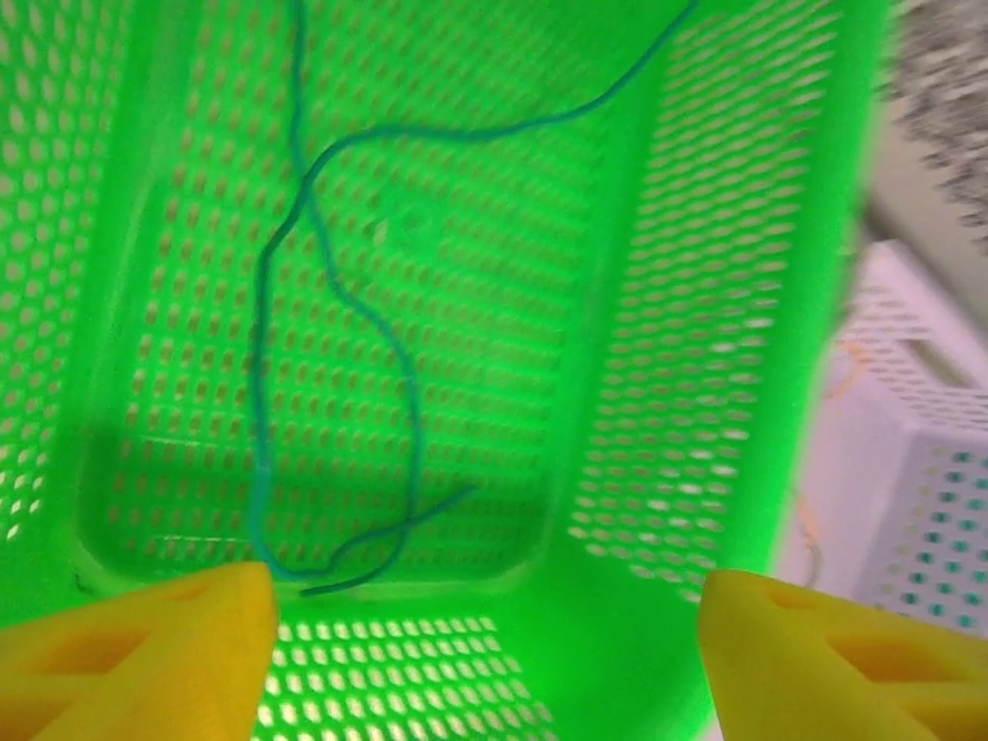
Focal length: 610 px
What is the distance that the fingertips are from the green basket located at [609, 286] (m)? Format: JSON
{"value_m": 0.206}
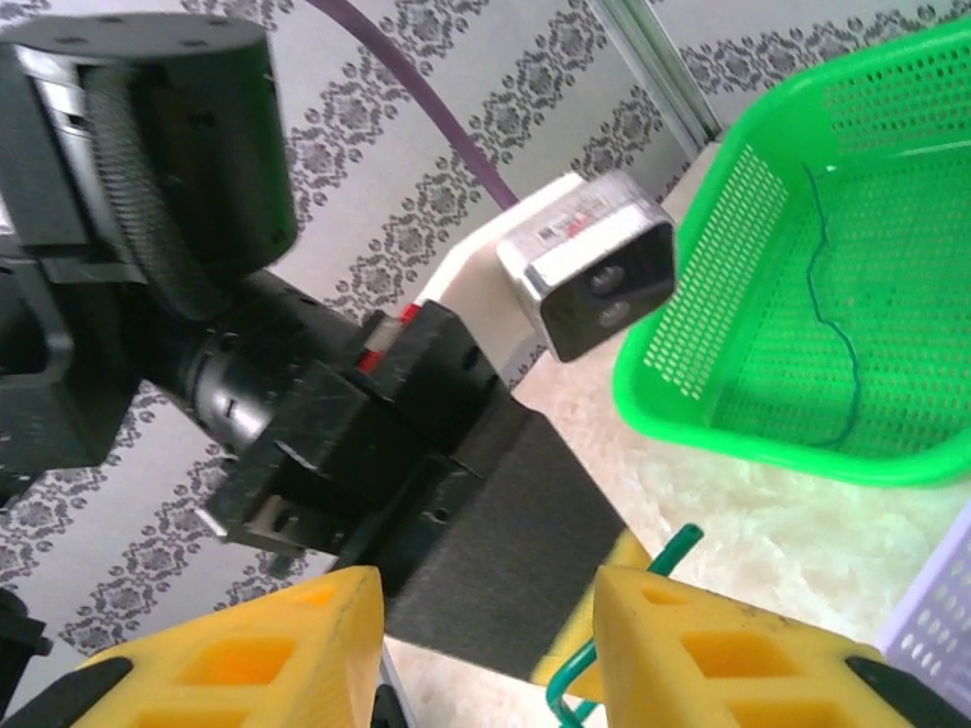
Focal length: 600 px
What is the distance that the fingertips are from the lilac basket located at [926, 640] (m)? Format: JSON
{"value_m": 0.318}
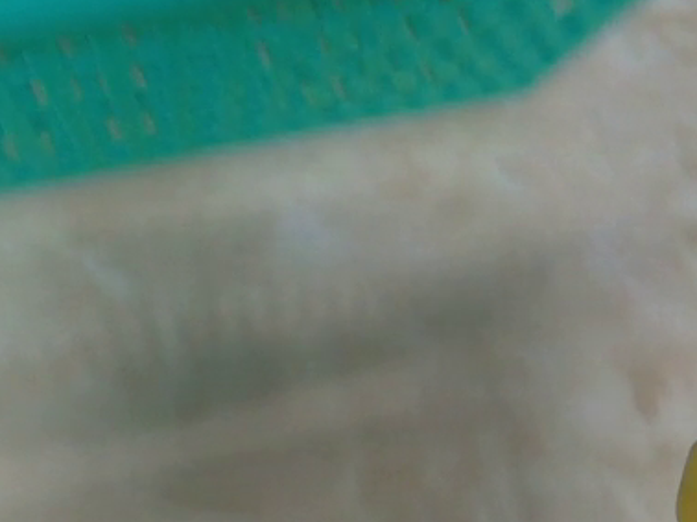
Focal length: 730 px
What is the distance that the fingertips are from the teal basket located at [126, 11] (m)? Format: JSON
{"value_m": 0.063}
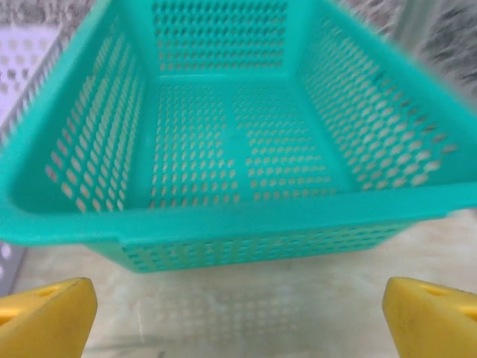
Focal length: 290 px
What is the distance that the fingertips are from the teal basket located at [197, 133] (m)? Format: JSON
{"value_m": 0.242}
